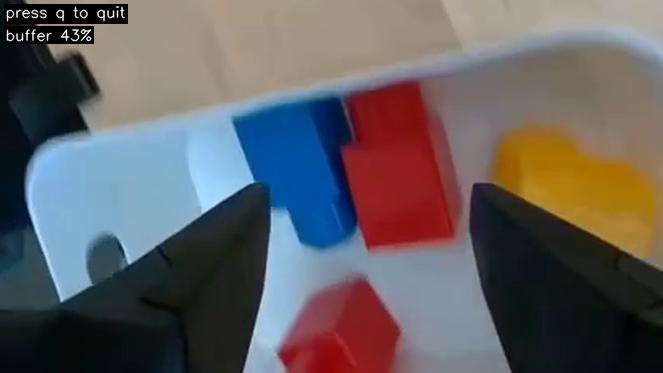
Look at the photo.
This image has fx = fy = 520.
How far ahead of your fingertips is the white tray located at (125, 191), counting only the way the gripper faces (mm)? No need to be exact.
90
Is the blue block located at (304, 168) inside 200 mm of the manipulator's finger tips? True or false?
true
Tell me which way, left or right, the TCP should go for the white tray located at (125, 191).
left
